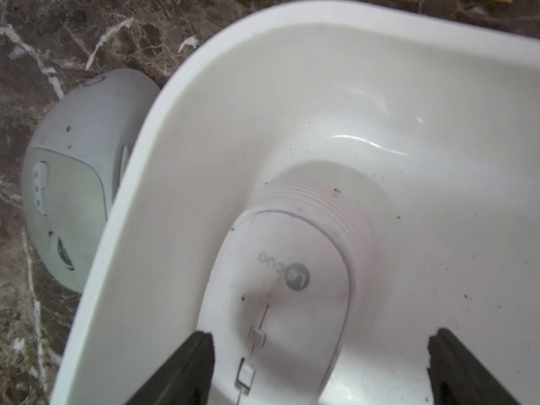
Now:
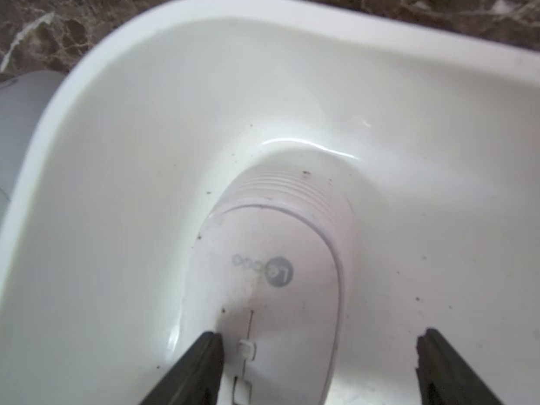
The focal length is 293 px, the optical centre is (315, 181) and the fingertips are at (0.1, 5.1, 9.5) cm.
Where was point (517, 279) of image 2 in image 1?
out of view
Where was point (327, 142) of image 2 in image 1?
[380, 140]
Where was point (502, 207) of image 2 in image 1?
out of view
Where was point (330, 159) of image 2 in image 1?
[380, 159]
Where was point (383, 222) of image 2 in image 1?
[431, 219]
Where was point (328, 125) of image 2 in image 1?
[384, 124]
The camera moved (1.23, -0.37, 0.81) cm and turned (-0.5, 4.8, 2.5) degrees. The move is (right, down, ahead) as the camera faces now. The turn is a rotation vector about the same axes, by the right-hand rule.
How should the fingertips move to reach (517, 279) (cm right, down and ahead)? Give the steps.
Match in image 1: out of view, so can't triangulate
Estimated depth: about 11.1 cm
Right of the camera: about 7.7 cm
Down from the camera: about 3.4 cm
From the fingertips = (right, down, depth) - fingertips = (7.7, 3.4, 11.1) - (0.1, 5.1, 9.5) = (7.6, -1.7, 1.6) cm
Between the fingers? no
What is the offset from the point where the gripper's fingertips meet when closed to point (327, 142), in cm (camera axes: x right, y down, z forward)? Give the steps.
Match in image 1: (380, 140)
Lens distortion: small
Corrected for the turn = (380, 140) rotated by (0.5, -4.8, -2.5) degrees = (353, 136)
Parallax in x = 353 - 327 = 26 px
Pixels from centre = 353 - 315 = 38 px
Depth = (focal length * move right - pixels from centre * move ahead) / parallax = (293 * 1.23 - 38 * 0.81) / 26 = (360.39 - 30.78) / 26 = 329.61 / 26 = 12.7 cm
Right of the camera = (x - centre x) * depth / focal length = (327 - 315) * 12.7 / 293 = 0.5 cm
Down from the camera = (y - centre y) * depth / focal length = (142 - 181) * 12.7 / 293 = -1.7 cm
From the fingertips = (right, down, depth) - fingertips = (0.5, -1.7, 12.7) - (0.1, 5.1, 9.5) = (0.4, -6.8, 3.2) cm
Between the fingers? no
